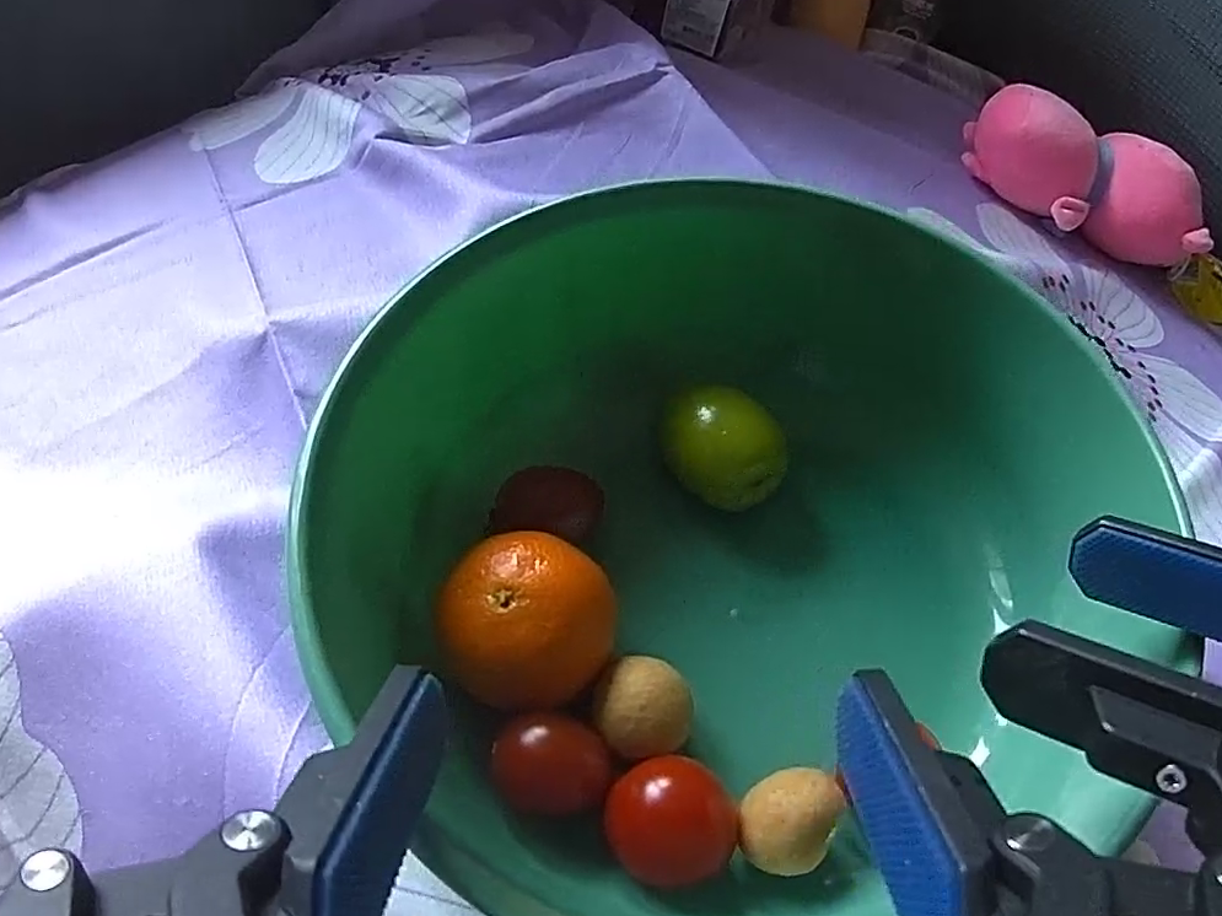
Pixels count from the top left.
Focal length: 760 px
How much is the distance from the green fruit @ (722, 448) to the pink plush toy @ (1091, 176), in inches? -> roughly 14.3in
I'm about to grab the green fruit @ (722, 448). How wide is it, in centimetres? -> roughly 4.2cm
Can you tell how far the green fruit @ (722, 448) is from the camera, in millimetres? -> roughly 219mm
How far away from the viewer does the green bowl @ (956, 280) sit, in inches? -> roughly 8.2in
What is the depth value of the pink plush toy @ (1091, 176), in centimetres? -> roughly 39.0cm
